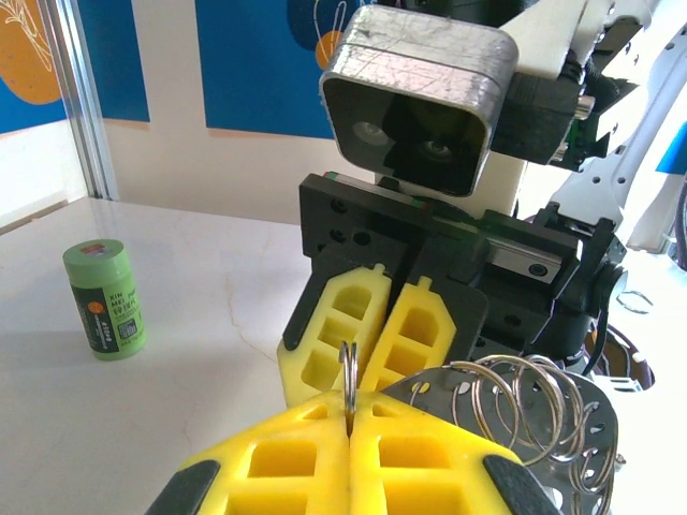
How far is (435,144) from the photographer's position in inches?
4.16

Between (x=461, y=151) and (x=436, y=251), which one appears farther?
(x=436, y=251)

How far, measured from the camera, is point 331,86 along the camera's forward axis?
9.9cm

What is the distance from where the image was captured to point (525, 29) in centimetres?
9.4

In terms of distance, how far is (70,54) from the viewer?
70.9 cm

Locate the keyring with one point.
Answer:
[349,370]

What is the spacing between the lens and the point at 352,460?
0.07m

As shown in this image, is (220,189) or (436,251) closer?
(436,251)

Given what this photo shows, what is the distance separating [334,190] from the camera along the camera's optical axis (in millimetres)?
151

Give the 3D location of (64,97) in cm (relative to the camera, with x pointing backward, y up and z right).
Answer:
(-73.5, 28.1, -49.2)

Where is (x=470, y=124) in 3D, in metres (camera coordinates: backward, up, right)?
(-0.093, 0.029, 0.028)

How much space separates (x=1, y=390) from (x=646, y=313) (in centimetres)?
68.4

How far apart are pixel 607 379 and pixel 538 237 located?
353 millimetres

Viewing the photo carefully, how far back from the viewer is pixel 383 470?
6.2 cm

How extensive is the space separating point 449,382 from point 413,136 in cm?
6.3

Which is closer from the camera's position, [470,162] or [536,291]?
[470,162]

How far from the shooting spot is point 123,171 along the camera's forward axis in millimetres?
818

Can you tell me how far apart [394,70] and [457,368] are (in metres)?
0.07
